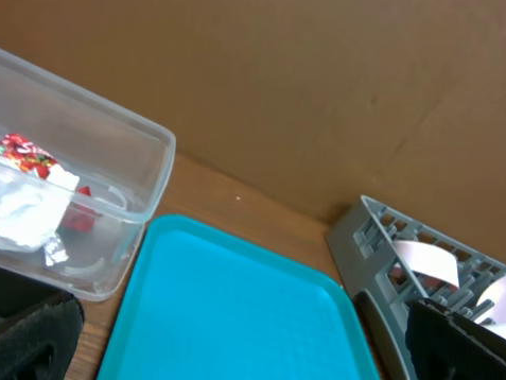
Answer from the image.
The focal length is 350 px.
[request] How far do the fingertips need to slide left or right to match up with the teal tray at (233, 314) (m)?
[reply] left by 0.013m
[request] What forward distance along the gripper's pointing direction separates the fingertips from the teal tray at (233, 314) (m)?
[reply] 0.212m
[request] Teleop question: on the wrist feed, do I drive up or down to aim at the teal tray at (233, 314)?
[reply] down
